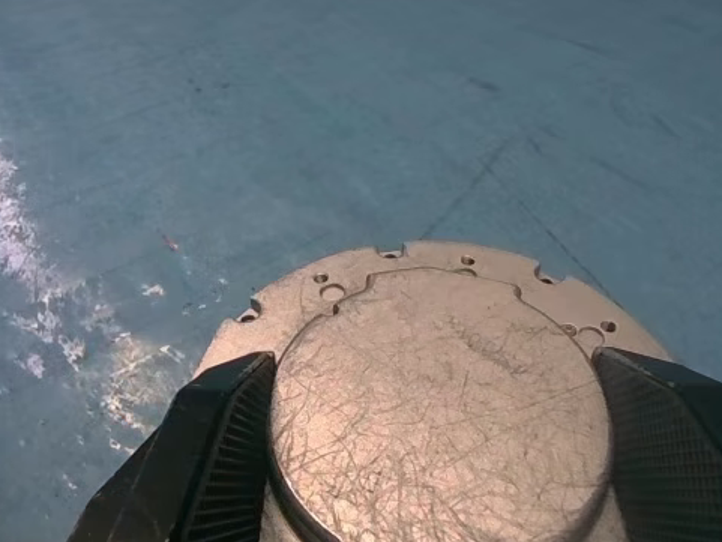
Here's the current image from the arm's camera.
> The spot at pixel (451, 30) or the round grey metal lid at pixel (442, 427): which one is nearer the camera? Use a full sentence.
Of the spot at pixel (451, 30) and the round grey metal lid at pixel (442, 427), the lower depth value goes to the round grey metal lid at pixel (442, 427).
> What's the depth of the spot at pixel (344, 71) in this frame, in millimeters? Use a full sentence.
Measured from the camera, the spot at pixel (344, 71) is 258 millimeters away.
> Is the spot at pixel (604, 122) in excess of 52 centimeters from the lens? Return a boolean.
False
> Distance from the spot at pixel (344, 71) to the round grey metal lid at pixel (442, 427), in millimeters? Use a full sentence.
In the real scene, the round grey metal lid at pixel (442, 427) and the spot at pixel (344, 71) are separated by 200 millimeters, point to point.
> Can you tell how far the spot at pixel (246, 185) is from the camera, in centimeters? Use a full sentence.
The distance between the lens and the spot at pixel (246, 185) is 20.4 centimeters.
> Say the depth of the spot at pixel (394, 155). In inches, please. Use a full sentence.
The range from the camera to the spot at pixel (394, 155) is 8.7 inches.
